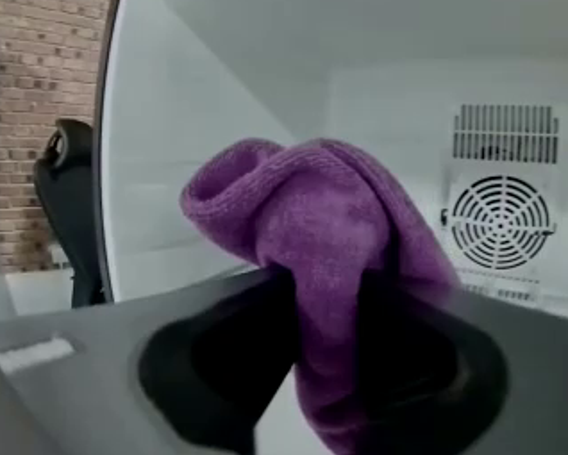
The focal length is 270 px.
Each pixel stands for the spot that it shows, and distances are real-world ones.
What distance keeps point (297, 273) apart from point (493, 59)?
0.694ft

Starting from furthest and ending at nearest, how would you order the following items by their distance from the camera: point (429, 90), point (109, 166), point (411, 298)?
point (429, 90) → point (109, 166) → point (411, 298)

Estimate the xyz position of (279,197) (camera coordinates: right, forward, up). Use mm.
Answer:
(-2, 93, 10)

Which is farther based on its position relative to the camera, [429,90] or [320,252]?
[429,90]

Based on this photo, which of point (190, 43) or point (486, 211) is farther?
point (486, 211)

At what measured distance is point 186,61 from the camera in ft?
0.442

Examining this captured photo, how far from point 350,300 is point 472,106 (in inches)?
7.12

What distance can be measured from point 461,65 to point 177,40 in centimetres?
20.9

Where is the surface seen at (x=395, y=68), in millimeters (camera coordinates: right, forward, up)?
(95, 187, 132)

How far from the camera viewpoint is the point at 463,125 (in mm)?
171

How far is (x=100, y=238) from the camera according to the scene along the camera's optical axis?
137 millimetres

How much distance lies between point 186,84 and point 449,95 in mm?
197

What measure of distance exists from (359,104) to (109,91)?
0.198m

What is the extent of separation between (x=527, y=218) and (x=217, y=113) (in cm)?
24.9

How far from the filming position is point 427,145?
0.640 ft

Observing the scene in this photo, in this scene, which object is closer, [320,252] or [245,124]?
[320,252]

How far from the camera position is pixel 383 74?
196 millimetres

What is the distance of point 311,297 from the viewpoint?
99 mm

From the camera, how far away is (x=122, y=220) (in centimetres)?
13.8

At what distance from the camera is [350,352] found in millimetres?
106

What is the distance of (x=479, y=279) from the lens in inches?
7.91

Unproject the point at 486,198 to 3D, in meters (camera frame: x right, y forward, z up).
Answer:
(0.160, 0.180, 0.013)

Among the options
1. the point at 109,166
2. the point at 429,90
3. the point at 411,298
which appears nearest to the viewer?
the point at 411,298
